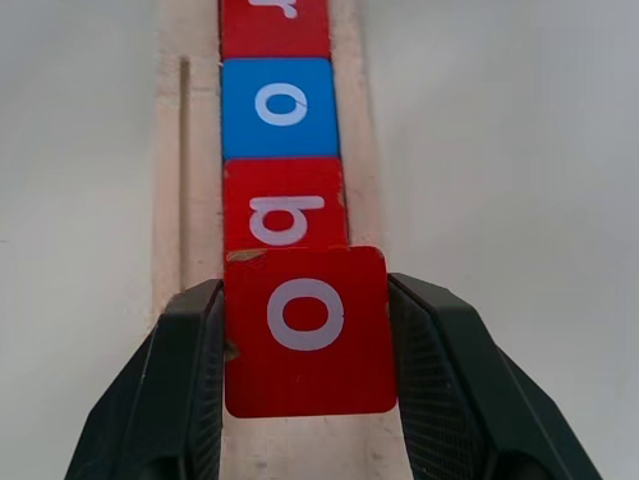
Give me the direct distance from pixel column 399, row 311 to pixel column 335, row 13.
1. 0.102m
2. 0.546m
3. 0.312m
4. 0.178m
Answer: 1
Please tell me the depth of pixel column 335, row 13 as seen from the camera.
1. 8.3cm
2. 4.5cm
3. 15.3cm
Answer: 3
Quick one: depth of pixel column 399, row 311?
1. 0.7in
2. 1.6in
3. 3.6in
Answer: 3
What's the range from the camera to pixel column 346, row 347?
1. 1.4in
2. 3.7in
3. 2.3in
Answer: 2
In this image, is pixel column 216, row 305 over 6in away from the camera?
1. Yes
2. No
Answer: 2
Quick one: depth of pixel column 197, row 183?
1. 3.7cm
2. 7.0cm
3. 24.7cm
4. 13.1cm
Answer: 4
